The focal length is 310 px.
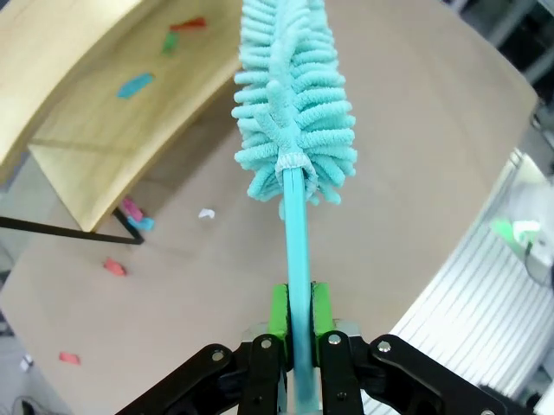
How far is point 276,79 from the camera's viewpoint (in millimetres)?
140

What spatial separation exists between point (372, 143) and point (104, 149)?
41.0cm

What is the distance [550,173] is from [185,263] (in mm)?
2163

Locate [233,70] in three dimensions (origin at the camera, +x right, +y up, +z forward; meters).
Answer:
(-0.057, 0.174, 0.354)

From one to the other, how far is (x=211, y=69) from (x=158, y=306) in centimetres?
37.1

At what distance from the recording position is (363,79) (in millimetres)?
522

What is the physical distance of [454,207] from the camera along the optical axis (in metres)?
0.49

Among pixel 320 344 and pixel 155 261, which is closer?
pixel 320 344

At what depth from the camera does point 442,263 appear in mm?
473

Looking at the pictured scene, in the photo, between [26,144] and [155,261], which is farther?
[155,261]

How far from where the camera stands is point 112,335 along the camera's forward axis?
1.540 ft

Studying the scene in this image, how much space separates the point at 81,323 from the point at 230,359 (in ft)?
1.76

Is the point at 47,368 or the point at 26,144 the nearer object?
the point at 26,144

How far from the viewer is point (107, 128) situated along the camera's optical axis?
0.35 metres

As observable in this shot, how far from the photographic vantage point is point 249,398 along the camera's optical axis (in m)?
0.08

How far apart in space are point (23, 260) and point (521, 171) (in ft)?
3.86

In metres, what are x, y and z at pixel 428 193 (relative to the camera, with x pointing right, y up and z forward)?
(0.250, 0.033, 0.491)

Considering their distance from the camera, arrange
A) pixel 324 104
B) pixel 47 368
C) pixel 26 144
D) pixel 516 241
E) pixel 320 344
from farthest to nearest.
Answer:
pixel 516 241, pixel 47 368, pixel 26 144, pixel 324 104, pixel 320 344

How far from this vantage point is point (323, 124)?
0.14 meters

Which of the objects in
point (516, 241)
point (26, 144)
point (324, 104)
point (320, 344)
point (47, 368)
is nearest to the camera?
point (320, 344)

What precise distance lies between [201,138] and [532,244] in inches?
29.93

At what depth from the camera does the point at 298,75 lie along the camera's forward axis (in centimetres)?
14.5

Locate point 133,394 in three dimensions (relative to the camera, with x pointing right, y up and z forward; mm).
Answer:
(-262, -326, 453)
